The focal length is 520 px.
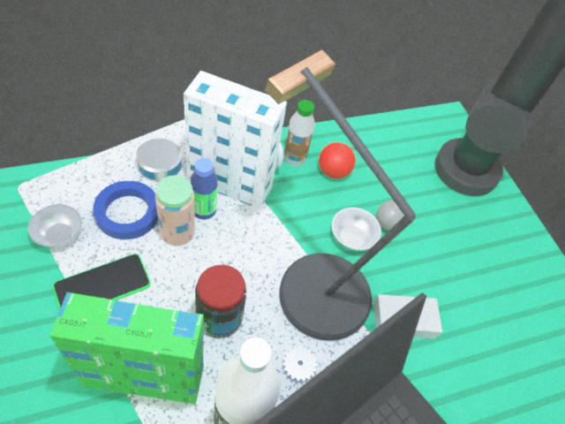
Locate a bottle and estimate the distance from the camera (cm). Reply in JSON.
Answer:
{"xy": [246, 386], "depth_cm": 55.8}

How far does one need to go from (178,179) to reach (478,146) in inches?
21.83

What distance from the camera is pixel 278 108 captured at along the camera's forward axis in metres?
0.82

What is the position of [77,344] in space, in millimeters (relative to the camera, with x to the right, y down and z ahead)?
(-241, 155, 612)

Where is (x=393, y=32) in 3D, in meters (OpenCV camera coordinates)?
(0.505, -0.820, 2.378)

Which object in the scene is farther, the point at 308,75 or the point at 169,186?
the point at 169,186

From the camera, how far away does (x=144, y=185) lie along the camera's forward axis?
951mm

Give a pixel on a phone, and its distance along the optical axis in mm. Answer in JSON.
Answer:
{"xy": [106, 280], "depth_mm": 854}

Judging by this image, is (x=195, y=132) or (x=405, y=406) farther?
(x=195, y=132)

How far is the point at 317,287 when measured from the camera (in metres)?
0.88

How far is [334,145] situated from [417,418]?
0.51 meters

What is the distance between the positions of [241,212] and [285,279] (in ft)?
0.54

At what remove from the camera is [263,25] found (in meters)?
2.29

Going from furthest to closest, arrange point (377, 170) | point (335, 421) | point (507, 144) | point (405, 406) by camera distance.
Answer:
point (507, 144) → point (405, 406) → point (335, 421) → point (377, 170)

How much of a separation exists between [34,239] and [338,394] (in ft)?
1.79

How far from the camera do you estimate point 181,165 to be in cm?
100.4

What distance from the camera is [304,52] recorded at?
2219 mm

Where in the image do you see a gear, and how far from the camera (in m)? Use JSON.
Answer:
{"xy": [302, 360], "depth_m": 0.806}

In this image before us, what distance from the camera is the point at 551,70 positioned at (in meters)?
0.83

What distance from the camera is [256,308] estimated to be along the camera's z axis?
2.846 feet
